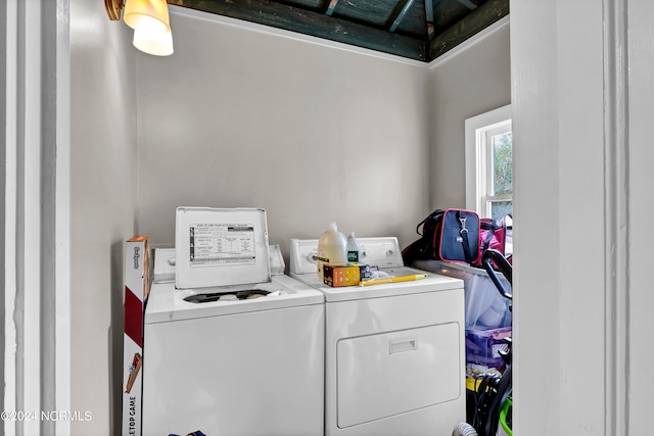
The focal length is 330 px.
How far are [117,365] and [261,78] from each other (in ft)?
5.64

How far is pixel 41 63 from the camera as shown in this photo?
1.45 ft

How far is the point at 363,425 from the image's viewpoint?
1446mm

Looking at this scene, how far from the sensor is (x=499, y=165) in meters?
2.21

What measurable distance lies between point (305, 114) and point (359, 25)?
811mm

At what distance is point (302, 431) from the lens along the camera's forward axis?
1346mm

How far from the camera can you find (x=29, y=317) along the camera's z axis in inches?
16.4

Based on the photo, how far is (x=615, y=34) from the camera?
1.17 feet

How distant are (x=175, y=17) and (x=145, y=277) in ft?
5.02

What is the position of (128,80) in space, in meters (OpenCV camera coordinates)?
(-0.92, -0.64, 1.51)

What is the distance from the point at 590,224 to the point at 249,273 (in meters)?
1.56

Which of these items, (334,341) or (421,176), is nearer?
(334,341)

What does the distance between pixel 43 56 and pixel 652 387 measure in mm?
838

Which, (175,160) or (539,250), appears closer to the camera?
(539,250)

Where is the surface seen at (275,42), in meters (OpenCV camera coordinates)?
(-0.34, -1.14, 2.12)

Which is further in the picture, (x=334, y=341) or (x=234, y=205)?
(x=234, y=205)

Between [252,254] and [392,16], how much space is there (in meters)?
1.96

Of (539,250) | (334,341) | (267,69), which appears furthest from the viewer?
(267,69)

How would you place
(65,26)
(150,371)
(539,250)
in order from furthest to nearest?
(150,371) → (65,26) → (539,250)

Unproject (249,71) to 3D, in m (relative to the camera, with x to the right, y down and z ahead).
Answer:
(-0.49, -0.92, 2.05)

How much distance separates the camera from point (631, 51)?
0.35 meters

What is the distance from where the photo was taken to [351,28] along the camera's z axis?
7.63 ft

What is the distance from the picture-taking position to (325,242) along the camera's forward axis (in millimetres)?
1766
